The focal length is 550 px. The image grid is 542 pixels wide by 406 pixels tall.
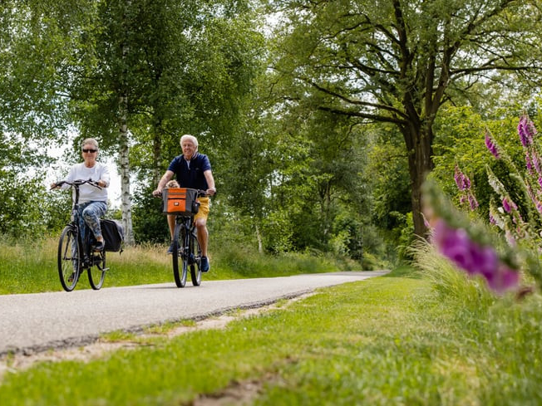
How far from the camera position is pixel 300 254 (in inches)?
1398

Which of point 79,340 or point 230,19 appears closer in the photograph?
point 79,340

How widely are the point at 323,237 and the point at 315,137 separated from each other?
18.4 meters

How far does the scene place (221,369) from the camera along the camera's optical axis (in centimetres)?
261

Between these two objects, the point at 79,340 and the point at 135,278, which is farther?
the point at 135,278

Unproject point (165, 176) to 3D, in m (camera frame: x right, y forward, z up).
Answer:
(-1.72, 8.97, 0.43)

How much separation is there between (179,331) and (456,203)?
11201 millimetres

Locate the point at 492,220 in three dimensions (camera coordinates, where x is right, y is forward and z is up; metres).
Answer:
(2.63, 6.51, -0.21)

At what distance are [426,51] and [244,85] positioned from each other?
24.0 feet

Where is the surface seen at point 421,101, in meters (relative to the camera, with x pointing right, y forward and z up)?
(6.44, 23.57, 4.35)

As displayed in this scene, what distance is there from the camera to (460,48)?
21.9 m

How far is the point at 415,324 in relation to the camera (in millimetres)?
4530

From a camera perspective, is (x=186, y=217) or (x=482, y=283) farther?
(x=186, y=217)

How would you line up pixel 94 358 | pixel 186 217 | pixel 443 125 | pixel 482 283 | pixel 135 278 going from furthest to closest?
1. pixel 443 125
2. pixel 135 278
3. pixel 186 217
4. pixel 482 283
5. pixel 94 358

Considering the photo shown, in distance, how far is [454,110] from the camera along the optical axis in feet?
67.5

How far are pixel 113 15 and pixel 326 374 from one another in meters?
19.7

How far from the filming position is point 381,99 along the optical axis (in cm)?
2672

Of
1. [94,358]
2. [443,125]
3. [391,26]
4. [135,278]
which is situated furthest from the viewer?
[443,125]

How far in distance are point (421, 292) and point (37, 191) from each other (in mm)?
16262

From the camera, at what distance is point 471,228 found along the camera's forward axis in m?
1.72

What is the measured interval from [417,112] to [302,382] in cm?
2364

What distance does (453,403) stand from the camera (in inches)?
86.6

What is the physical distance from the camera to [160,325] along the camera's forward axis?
442cm
